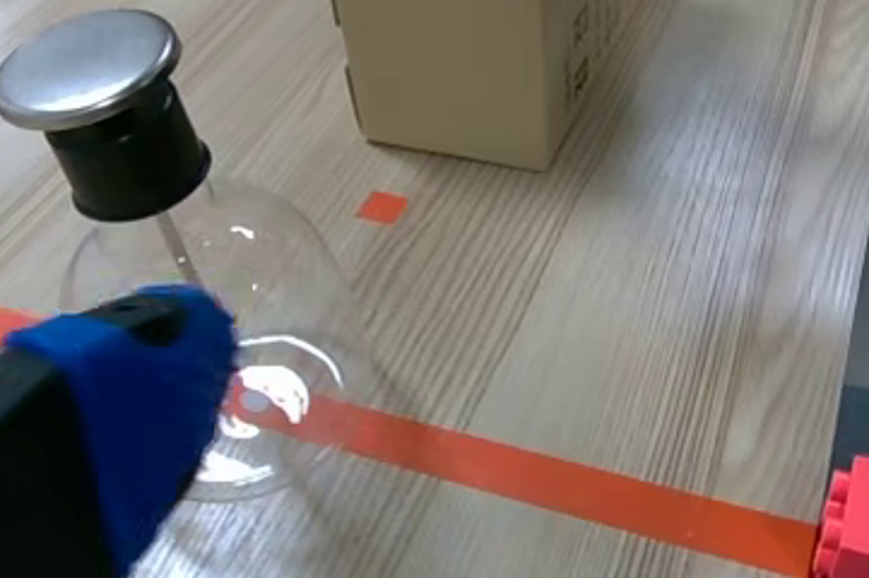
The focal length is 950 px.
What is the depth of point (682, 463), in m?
0.322
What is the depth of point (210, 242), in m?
0.276
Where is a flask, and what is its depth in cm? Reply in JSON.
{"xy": [90, 83], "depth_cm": 23.7}
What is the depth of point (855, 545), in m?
0.263
